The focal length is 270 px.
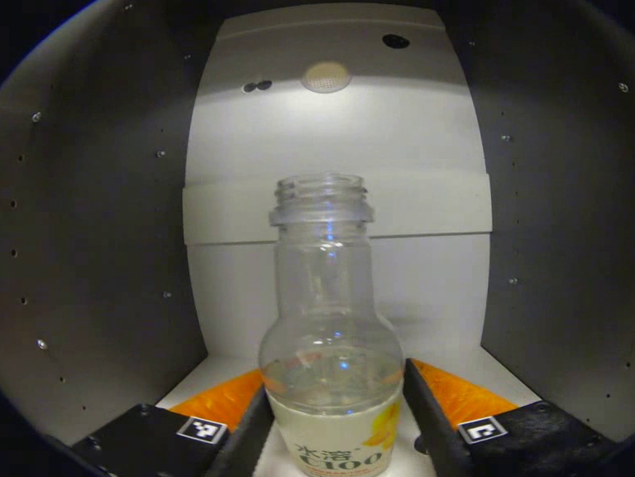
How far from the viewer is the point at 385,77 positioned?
0.240 meters

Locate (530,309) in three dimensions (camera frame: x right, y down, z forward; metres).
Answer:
(0.171, 0.065, 0.153)

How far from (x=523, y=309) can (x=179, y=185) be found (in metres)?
0.367

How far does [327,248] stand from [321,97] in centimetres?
23.3

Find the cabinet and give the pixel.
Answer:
(73, 237)

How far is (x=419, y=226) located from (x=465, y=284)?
85mm

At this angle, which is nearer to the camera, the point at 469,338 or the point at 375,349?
the point at 375,349

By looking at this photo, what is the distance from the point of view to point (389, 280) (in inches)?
9.54

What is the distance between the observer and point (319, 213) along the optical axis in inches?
4.01

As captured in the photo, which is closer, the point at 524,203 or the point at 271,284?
the point at 524,203

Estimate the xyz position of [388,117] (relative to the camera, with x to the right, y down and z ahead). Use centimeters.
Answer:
(6.9, -14.5, 23.9)

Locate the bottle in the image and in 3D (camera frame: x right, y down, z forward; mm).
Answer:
[329, 335], at (4, 46, 102)

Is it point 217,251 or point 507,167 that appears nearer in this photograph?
point 507,167

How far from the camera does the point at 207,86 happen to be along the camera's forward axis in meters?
0.266

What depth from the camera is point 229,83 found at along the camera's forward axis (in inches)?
10.39

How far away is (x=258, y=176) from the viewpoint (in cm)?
25.7

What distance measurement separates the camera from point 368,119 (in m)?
0.242

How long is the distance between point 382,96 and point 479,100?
0.358ft

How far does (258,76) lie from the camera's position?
260 millimetres

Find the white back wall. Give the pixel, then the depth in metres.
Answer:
(337,129), 0.247 metres
